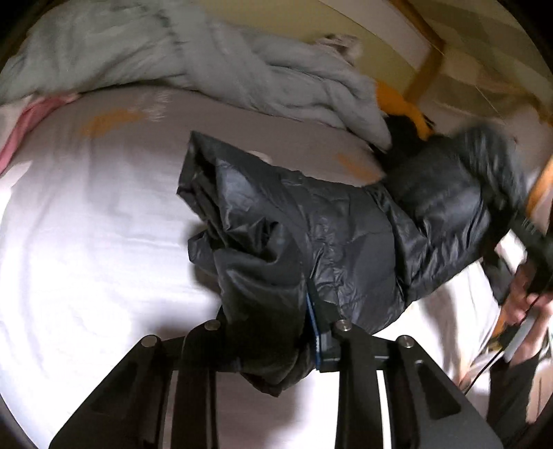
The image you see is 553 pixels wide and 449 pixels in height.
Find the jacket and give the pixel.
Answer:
(310, 235)

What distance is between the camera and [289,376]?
85 mm

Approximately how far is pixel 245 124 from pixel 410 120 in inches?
37.28

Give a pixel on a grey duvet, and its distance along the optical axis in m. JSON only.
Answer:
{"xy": [207, 62], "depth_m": 0.407}

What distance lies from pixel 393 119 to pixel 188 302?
3.903 feet

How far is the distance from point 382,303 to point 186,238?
18.5 cm

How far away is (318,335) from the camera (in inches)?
2.82

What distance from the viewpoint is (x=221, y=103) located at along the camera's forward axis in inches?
19.58

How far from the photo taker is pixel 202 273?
0.18 meters

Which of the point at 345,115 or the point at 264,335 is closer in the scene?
the point at 264,335

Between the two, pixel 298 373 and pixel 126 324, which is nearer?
pixel 298 373

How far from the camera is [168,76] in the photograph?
1.382 feet

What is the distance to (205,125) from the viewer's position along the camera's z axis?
0.38 meters

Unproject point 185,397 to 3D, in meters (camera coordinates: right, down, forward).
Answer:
(-0.025, 0.047, 0.042)

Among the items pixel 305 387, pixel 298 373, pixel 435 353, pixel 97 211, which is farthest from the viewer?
pixel 435 353

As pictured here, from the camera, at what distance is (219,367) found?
2.63 inches

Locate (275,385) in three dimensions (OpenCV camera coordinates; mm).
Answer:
(1, 76, 84)

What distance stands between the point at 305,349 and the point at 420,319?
26.9 cm

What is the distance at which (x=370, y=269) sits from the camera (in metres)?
0.14

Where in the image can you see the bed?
(86,225)
